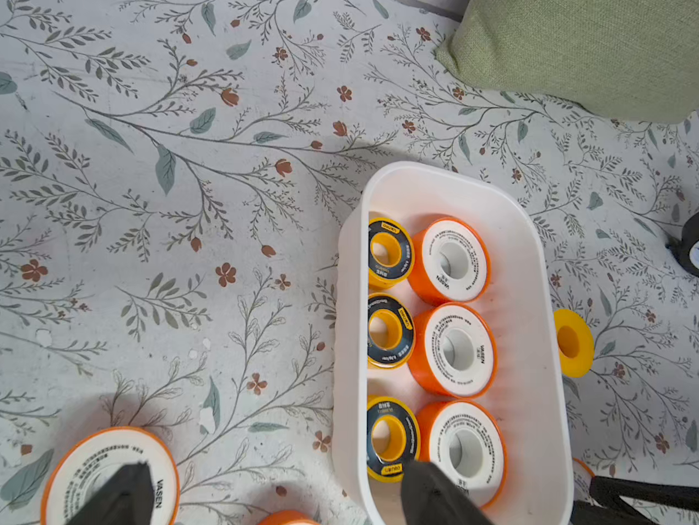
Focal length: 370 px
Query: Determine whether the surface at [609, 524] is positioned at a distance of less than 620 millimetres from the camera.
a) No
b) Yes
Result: b
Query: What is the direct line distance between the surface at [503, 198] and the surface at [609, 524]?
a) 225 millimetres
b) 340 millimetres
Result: a
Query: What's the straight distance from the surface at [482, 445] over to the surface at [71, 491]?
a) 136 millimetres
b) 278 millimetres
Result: b
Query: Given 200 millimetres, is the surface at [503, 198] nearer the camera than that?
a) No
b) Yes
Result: a
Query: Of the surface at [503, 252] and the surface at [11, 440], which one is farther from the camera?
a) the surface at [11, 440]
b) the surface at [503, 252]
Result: b
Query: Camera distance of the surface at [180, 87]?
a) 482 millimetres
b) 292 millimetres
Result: b
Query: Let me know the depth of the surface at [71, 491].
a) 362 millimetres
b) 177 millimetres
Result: b
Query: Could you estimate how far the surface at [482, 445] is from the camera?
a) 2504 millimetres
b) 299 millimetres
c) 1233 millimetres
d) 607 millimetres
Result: b
